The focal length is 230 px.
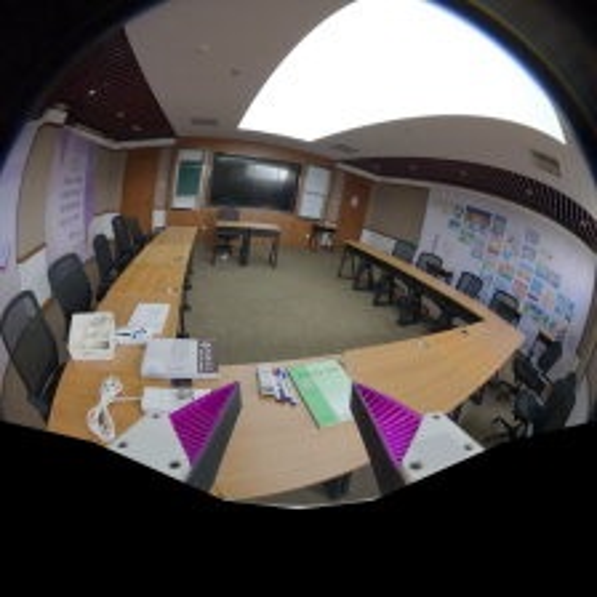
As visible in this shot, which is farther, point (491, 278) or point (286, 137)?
point (286, 137)

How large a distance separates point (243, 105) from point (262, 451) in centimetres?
365.2

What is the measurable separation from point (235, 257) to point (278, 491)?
4549 millimetres

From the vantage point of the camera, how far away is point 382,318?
3.186 meters

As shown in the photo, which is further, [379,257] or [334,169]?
[334,169]

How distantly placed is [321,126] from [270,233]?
2.107m

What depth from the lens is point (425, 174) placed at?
427.5 cm

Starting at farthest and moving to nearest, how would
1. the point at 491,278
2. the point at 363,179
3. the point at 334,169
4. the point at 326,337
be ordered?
the point at 363,179 > the point at 334,169 > the point at 491,278 > the point at 326,337

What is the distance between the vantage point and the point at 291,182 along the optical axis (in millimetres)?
5556

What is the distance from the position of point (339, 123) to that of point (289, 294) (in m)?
2.716

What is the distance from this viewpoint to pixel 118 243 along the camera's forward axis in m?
1.959

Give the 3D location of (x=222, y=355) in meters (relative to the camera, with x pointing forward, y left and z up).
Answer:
(1.877, 0.650, -0.497)

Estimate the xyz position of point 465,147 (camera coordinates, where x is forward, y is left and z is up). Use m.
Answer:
(1.952, -2.219, 1.997)

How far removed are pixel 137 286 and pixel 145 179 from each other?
488.6 cm

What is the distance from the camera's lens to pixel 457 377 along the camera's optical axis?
2.972ft

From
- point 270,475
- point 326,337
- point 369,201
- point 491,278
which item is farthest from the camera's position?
point 369,201

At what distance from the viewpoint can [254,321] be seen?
249.6 cm

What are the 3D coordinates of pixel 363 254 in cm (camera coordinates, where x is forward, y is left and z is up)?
(379.6, -109.6, 72.6)

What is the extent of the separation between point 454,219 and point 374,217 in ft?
9.754

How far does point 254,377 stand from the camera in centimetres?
75.9

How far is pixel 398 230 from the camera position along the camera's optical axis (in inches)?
233.69

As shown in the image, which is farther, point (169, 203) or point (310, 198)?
point (310, 198)

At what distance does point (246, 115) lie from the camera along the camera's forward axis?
2.734 metres
